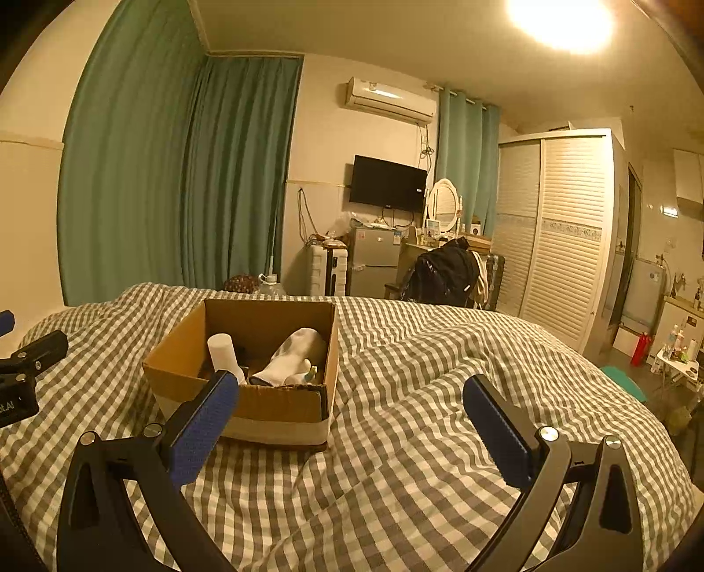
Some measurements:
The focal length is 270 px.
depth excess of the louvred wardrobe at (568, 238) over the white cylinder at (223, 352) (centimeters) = 149
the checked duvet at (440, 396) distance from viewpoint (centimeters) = 31
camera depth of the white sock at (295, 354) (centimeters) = 35
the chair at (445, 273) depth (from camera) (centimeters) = 145
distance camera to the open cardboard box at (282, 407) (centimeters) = 24
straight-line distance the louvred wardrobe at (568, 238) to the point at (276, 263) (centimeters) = 264
